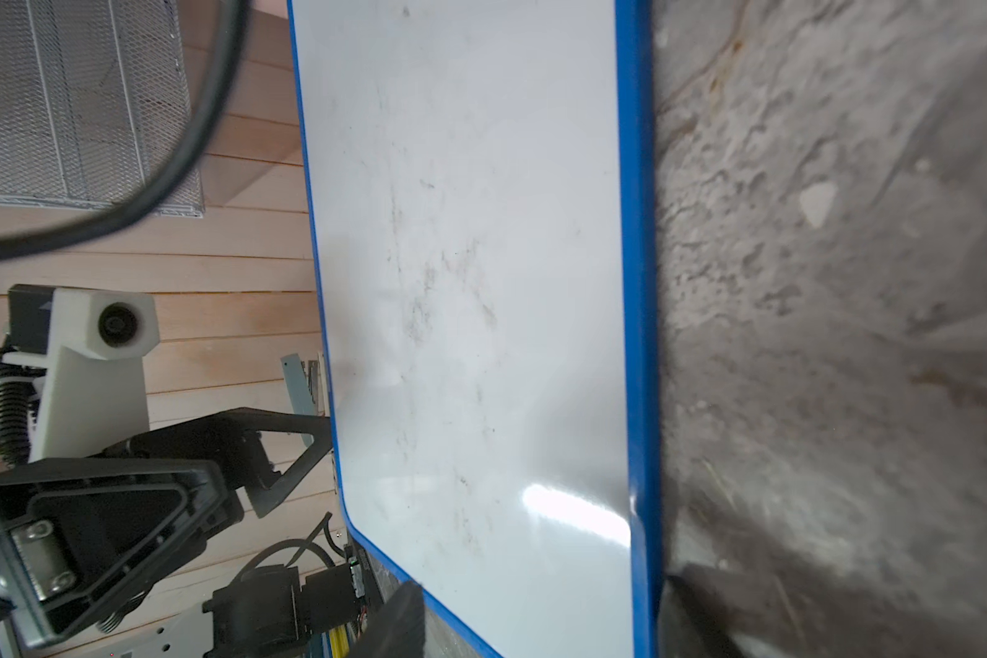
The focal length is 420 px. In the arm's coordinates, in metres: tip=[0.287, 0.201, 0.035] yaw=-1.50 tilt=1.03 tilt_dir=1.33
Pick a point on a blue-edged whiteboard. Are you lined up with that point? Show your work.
Blue-edged whiteboard: pixel (477, 117)
Where the gripper would land if lowered straight down: (614, 571)
Gap right in the image ≈ -0.042 m
Gap up in the image ≈ 0.108 m
Image right, in the arm's axes = (cos(yaw), sin(yaw)) = (cos(-1.50), sin(-1.50)) = (0.071, -0.997)
Image up, in the arm's axes = (-sin(yaw), cos(yaw)) = (0.997, 0.071)
Move = gap right × image right + gap up × image up = -0.042 × (0.071, -0.997) + 0.108 × (0.997, 0.071) = (0.105, 0.050) m
Goal = tip + move = (0.287, 0.201) + (0.105, 0.050) = (0.392, 0.251) m
Distance to move = √(0.105² + 0.050²) = 0.116 m
Lined up (within 0.02 m)? 0.116 ≥ 0.02, so no
